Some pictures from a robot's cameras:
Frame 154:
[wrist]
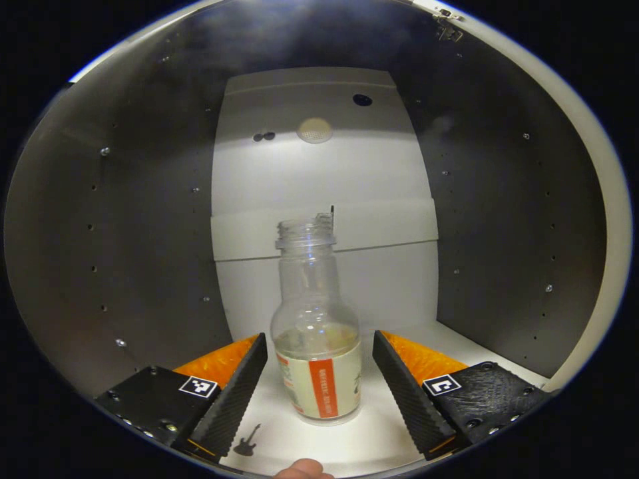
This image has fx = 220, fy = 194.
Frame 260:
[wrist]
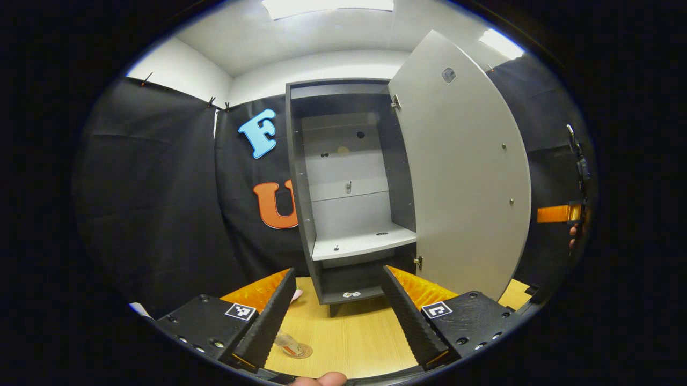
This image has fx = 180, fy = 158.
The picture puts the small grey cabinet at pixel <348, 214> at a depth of 73.6 centimetres.
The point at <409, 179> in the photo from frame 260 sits 52.4 centimetres from the camera.
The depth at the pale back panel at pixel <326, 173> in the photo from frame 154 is 30.1 centimetres.
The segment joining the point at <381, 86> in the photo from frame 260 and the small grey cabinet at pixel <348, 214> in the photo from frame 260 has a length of 60.1 centimetres.
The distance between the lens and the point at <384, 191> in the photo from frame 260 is 74.3 centimetres.
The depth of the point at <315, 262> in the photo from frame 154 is 12.3 centimetres.
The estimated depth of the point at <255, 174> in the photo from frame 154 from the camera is 30.0 centimetres.
